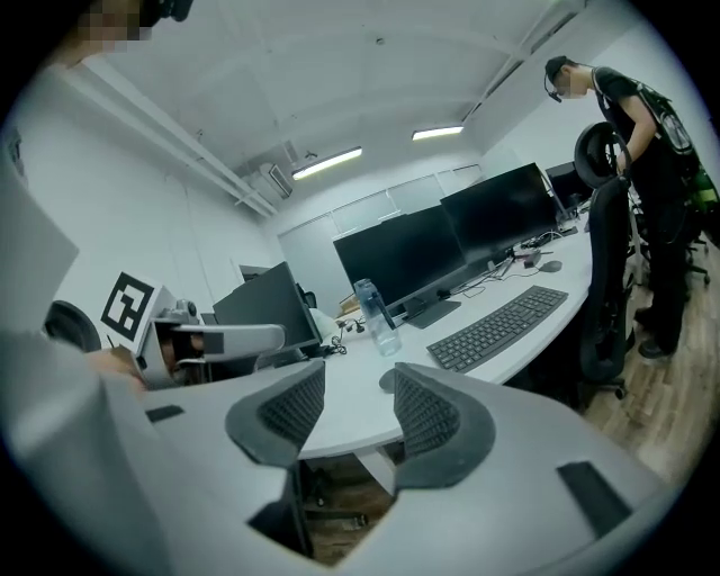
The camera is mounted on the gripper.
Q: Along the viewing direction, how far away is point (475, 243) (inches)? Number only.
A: 28.8
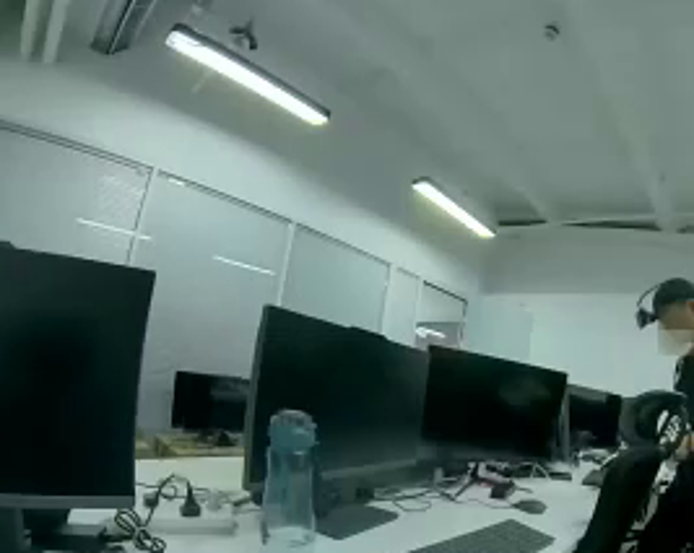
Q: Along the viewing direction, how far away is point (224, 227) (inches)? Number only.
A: 132.5
